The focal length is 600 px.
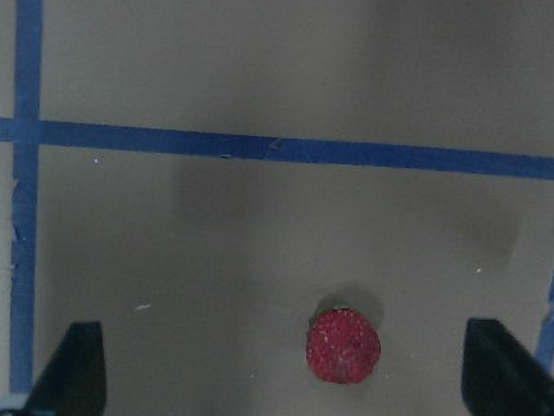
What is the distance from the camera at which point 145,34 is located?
22.7 cm

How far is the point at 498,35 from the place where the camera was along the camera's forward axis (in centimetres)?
24.7

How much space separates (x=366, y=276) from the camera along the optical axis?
267 millimetres

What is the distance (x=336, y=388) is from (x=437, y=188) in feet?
0.335

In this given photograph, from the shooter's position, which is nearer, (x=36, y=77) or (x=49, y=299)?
(x=36, y=77)

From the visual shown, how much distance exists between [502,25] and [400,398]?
0.560 ft

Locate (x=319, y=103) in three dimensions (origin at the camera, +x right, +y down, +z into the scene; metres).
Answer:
(0.017, -0.042, 0.244)

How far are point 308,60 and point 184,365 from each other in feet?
0.465

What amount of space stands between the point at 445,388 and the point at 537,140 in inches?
4.73

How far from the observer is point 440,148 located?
0.256m

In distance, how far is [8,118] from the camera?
22.8 cm

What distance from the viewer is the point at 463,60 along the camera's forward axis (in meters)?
0.248

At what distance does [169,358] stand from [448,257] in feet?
0.428

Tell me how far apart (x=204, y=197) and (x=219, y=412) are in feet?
0.333

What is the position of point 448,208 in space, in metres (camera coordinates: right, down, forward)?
(0.073, 0.000, 0.264)

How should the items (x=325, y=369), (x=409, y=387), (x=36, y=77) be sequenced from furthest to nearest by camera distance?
(x=409, y=387), (x=325, y=369), (x=36, y=77)

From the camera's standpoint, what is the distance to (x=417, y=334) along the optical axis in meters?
0.278

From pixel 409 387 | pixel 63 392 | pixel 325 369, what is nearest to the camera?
pixel 63 392

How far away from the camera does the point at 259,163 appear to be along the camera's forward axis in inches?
9.72

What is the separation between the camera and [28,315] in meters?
0.249

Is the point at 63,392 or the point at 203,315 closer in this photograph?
the point at 63,392

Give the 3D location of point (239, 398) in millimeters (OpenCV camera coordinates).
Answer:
(-17, 86, 274)

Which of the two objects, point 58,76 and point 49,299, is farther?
point 49,299
